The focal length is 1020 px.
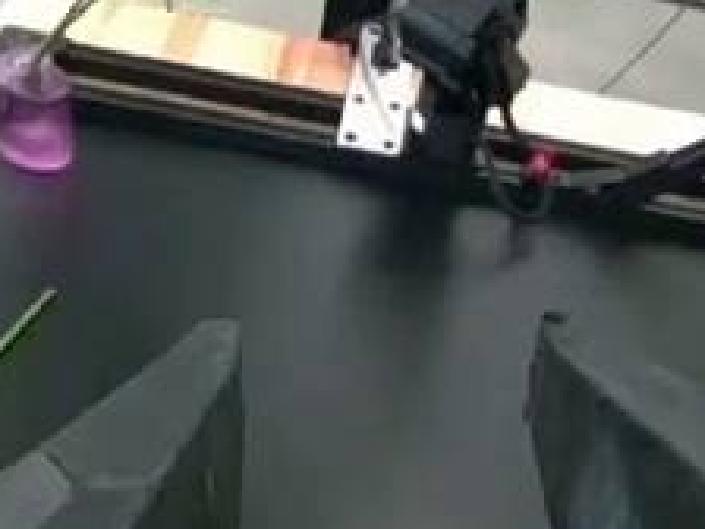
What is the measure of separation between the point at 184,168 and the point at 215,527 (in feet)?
2.30

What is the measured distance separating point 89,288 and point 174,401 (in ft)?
2.00

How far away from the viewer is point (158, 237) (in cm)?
71.4

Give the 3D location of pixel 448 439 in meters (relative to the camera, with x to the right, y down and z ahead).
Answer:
(0.057, 0.104, 0.630)

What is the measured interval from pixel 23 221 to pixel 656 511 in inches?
26.69

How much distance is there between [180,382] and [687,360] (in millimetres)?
671

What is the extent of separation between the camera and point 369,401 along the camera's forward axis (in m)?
0.64

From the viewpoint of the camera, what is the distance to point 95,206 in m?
0.73

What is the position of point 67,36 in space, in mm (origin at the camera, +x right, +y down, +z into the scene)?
(-243, -194, 845)

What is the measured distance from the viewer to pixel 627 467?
0.08 m

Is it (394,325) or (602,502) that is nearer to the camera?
(602,502)

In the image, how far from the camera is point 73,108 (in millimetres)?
801

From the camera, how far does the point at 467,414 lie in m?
0.65

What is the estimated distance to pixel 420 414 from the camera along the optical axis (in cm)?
64.0

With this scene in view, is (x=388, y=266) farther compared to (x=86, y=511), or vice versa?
(x=388, y=266)

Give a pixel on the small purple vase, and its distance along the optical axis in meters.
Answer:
[33,111], 0.720 meters

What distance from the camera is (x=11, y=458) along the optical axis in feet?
1.87

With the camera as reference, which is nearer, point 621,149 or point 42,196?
point 42,196
